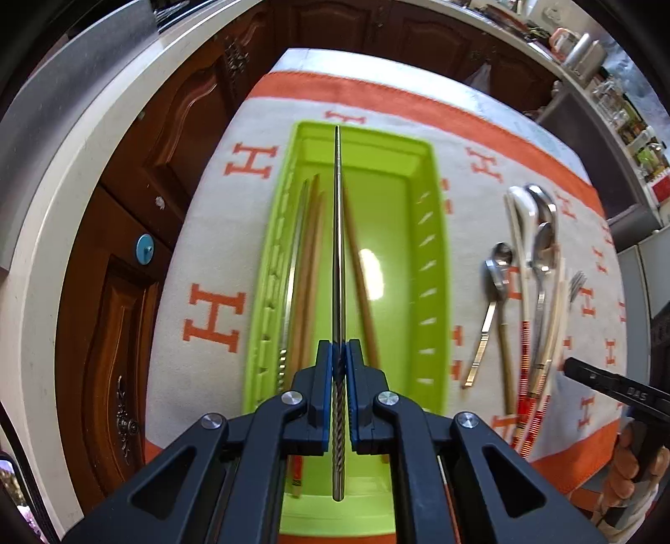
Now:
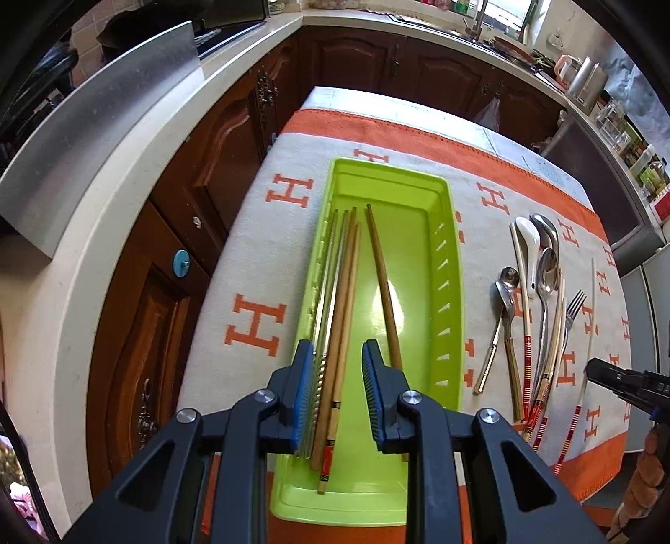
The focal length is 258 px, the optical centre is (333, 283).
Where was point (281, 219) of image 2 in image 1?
[240, 194]
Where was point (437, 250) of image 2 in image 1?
[420, 223]
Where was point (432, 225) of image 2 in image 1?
[414, 194]
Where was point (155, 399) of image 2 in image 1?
[132, 396]
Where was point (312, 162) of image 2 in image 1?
[277, 128]
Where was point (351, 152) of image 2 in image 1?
[322, 114]
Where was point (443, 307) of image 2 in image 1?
[427, 292]
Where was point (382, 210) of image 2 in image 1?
[356, 177]
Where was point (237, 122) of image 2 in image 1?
[202, 92]
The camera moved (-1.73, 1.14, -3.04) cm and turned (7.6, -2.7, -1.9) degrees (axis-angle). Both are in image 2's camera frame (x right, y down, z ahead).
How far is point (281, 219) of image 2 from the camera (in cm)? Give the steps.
Same point in image 1: (240, 194)
Lens distortion: too large to triangulate
Estimated depth ≈ 24.8 cm
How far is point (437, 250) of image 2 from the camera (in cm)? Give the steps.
Same point in image 1: (420, 223)
Lens distortion: too large to triangulate
Estimated depth ≈ 22.7 cm
